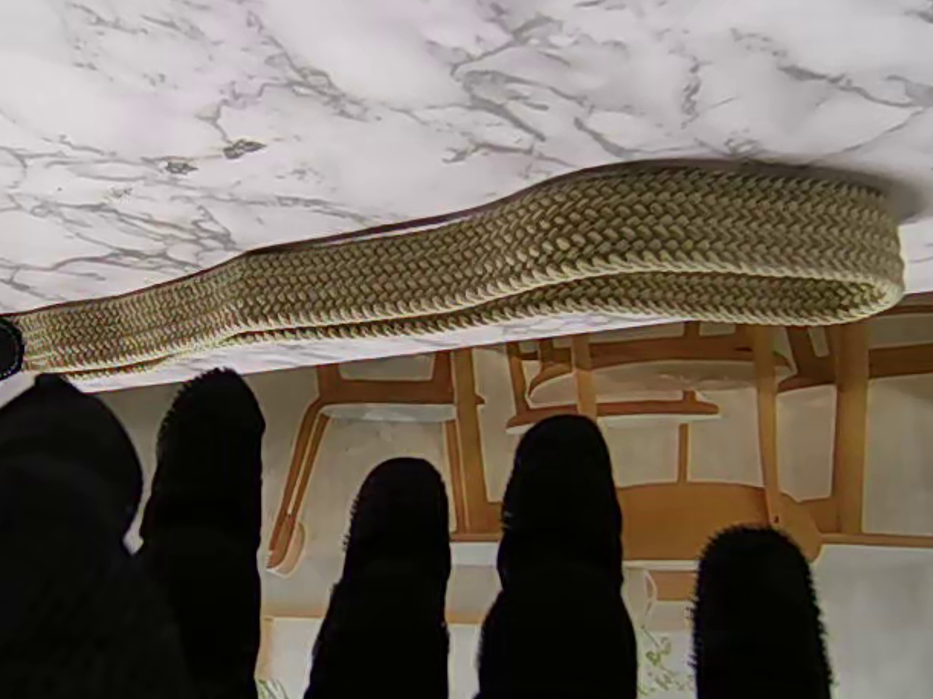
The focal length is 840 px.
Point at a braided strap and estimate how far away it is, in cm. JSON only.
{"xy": [645, 240], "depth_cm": 24.7}
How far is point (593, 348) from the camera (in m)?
0.649
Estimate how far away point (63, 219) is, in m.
0.298
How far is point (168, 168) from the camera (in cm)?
25.7
